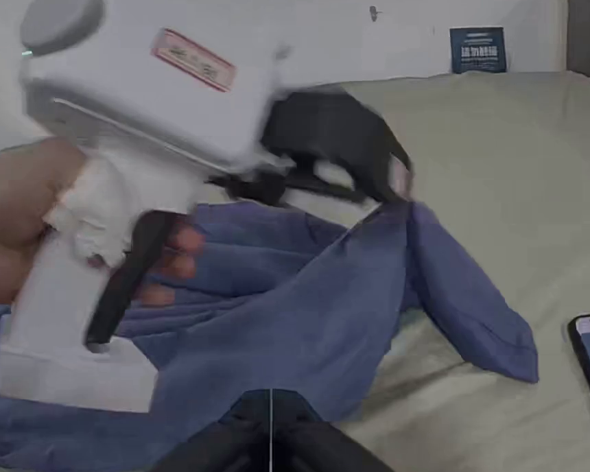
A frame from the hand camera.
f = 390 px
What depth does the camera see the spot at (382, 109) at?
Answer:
771 mm
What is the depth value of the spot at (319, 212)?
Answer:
484 mm
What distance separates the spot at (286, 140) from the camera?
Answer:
209 mm
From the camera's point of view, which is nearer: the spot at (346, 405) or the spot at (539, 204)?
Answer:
the spot at (346, 405)
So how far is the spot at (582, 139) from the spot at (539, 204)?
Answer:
235 mm
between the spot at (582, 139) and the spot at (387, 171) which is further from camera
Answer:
the spot at (582, 139)
